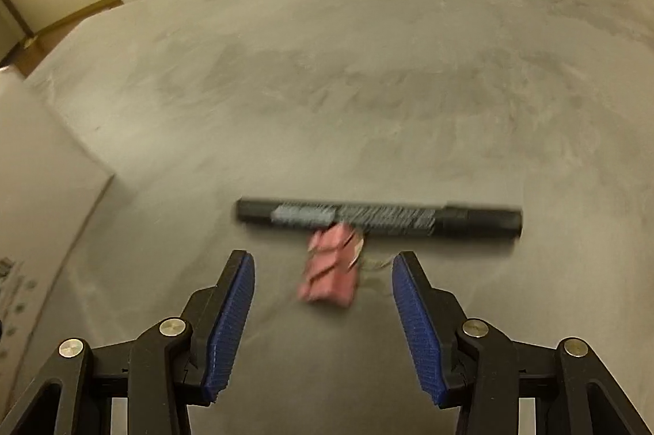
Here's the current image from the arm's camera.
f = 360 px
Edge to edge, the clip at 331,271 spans 2 centimetres.
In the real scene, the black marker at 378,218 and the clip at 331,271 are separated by 3 centimetres, point to point.
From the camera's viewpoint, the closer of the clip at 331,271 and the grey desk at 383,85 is the clip.
